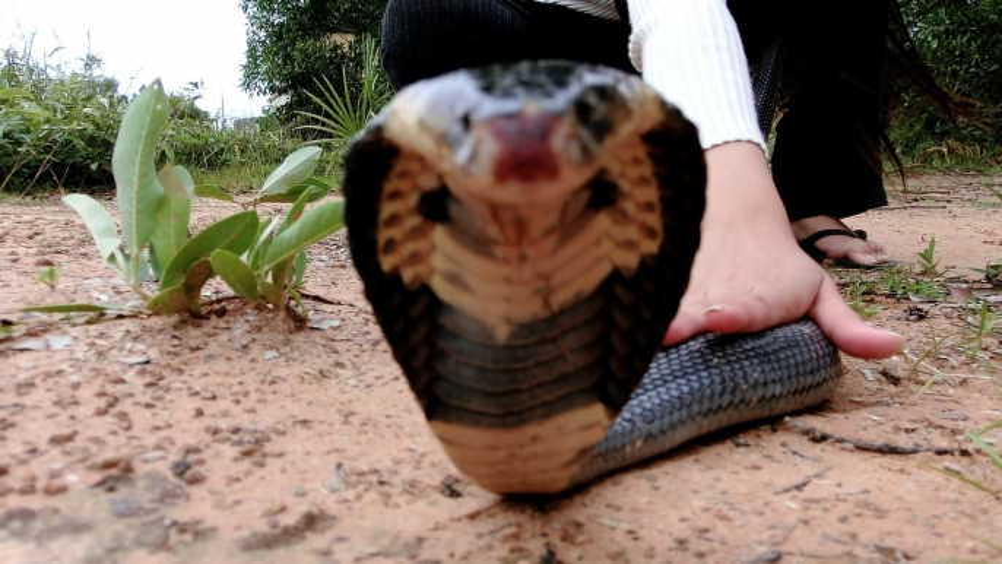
Set the gripper width for the weed located at (216, 243): how wide is it? Write numbers in words.
Answer: Two hundred five millimetres.
Which is the far one, the weed located at (216, 243) or the black sandal located at (839, 262)?
Answer: The black sandal.
